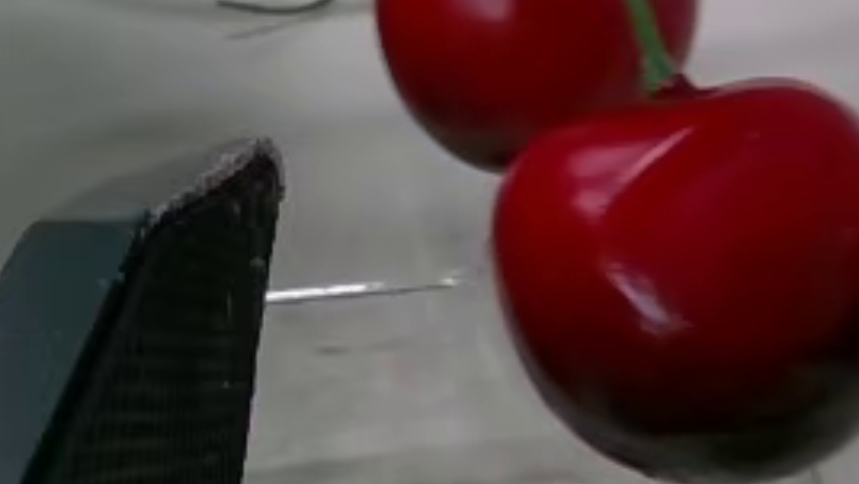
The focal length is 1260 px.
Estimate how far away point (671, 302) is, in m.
0.080
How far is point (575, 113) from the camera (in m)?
0.113
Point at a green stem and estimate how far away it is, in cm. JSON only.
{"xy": [658, 65], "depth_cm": 10.9}
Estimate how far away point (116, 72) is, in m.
0.327
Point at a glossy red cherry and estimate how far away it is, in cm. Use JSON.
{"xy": [700, 248], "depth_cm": 8.0}
